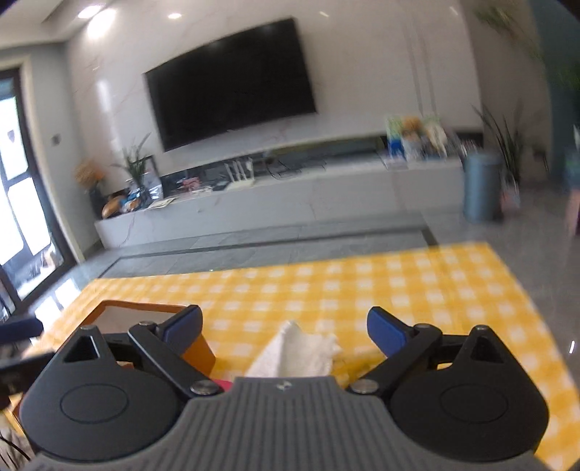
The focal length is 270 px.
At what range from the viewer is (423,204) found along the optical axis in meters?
1.555

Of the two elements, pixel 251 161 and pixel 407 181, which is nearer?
pixel 407 181

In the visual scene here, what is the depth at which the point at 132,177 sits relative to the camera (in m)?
1.955

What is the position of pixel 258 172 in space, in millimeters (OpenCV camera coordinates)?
(-200, -513, 1896)

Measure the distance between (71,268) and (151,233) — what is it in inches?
45.20

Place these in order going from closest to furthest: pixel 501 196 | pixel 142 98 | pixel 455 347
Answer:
1. pixel 455 347
2. pixel 501 196
3. pixel 142 98

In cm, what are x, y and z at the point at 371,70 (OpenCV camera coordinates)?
(55.5, -113.1, 143.7)

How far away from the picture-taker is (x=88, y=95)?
1.825 metres

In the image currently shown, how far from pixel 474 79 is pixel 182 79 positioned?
6.749 ft

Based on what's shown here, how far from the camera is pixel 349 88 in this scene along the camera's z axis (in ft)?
5.026

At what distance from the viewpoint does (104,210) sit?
209.4 cm

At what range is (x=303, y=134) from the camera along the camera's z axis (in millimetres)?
1750

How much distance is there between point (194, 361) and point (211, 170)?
186.3 centimetres

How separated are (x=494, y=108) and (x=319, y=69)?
1312mm

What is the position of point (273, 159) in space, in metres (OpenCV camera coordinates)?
(-0.091, -0.601, 1.873)

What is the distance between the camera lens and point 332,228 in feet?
5.442

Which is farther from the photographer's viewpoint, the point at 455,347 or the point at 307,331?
the point at 307,331

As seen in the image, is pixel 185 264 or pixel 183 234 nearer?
pixel 185 264

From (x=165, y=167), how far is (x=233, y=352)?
6.798 feet

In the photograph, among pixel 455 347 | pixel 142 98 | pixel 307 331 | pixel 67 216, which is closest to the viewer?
pixel 455 347

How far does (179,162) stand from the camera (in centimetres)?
201.9

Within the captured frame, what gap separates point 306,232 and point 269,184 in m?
0.389

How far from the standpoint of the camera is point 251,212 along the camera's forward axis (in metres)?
1.826
